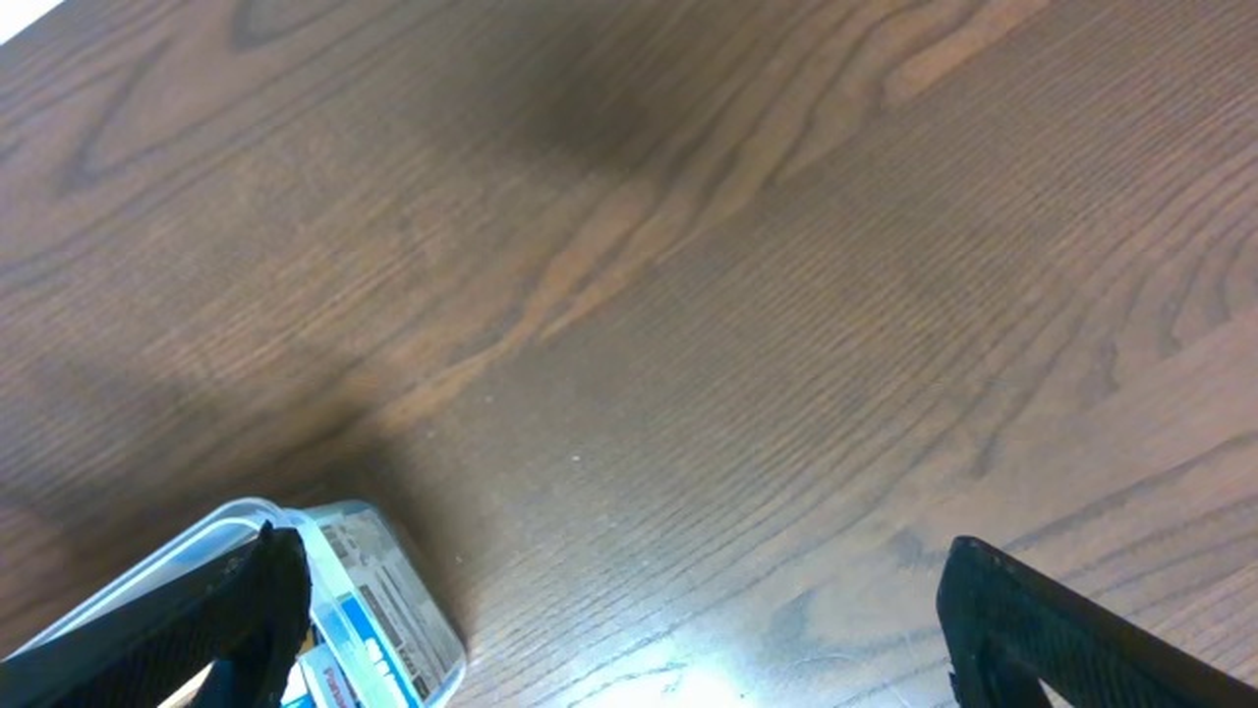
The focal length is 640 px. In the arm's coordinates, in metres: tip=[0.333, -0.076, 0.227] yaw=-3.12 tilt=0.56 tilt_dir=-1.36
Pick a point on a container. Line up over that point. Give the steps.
Container: at (382, 626)
Where the gripper would land: (676, 474)
Gap right in the image ~ -0.124 m
Gap up in the image ~ -0.062 m
Image right, in the arm's axes = (cos(yaw), sin(yaw)) = (cos(-3.12), sin(-3.12)) = (-1.000, -0.022)
Image up, in the arm's axes = (-sin(yaw), cos(yaw)) = (0.022, -1.000)
Move = gap right * image right + gap up * image up = -0.124 * (-1.000, -0.022) + (-0.062) * (0.022, -1.000) = (0.123, 0.065) m
New position = tip + move = (0.333, -0.076) + (0.123, 0.065) = (0.456, -0.011) m
Distance to move = sqrt(0.123**2 + 0.065**2) = 0.139 m
Lined up to begin with (within 0.02 m)? 0.139 >= 0.02, so no
